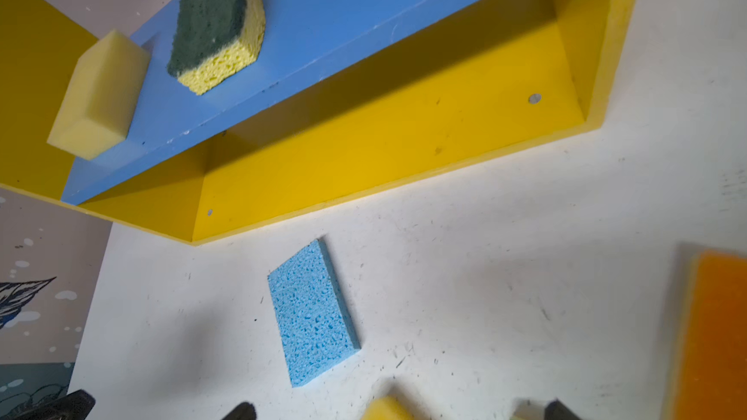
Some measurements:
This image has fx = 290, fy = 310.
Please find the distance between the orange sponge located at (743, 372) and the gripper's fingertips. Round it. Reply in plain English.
Distance from the fingertips to the orange sponge located at (743, 372): 19 cm.
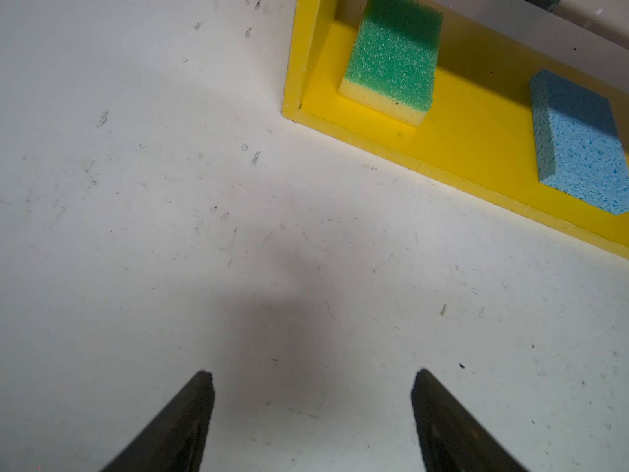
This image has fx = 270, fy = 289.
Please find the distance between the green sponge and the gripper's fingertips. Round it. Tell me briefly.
Distance from the fingertips to the green sponge: 21 cm.
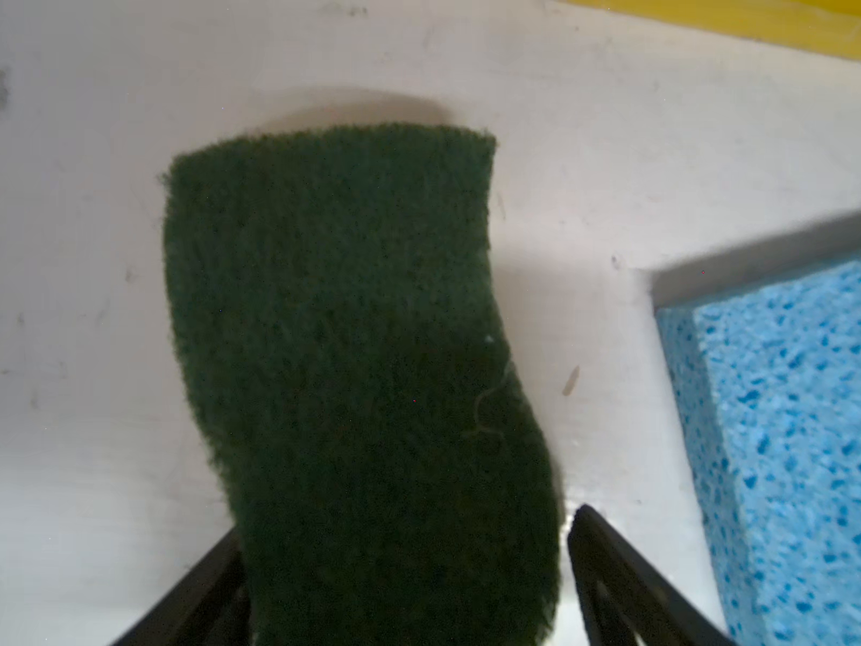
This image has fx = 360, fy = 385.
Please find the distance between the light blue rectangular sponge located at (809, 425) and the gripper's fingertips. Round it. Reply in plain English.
Distance from the fingertips to the light blue rectangular sponge located at (809, 425): 10 cm.
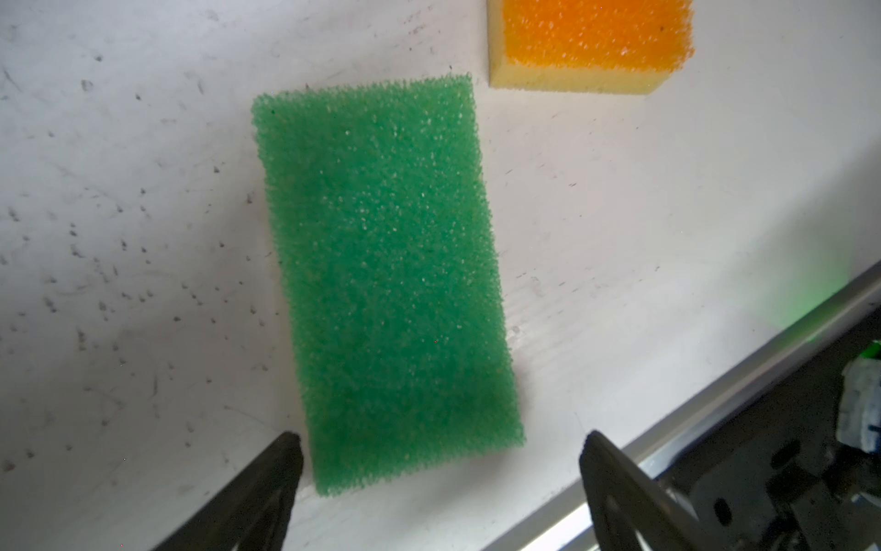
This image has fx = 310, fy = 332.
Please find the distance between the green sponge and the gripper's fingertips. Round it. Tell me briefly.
Distance from the fingertips to the green sponge: 5 cm.
